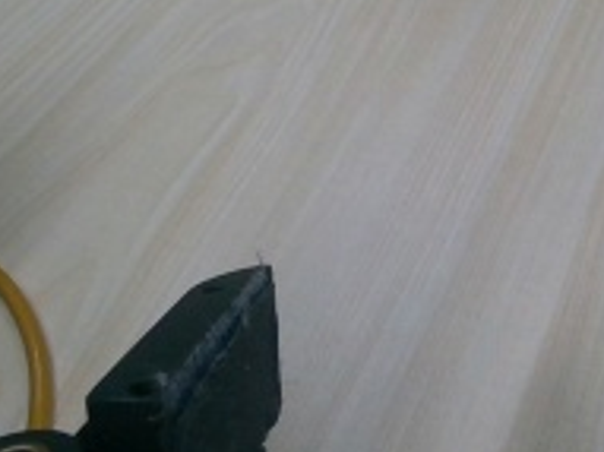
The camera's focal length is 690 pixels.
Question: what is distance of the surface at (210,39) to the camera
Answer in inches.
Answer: 10.6 inches

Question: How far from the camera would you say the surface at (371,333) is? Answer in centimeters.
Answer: 18.2 centimeters

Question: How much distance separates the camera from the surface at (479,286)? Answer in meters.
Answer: 0.184 meters

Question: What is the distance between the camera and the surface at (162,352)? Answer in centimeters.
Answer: 7.9 centimeters

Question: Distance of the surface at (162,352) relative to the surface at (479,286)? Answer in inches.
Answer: 4.8 inches

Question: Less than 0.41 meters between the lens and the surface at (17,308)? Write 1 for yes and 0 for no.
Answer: 1

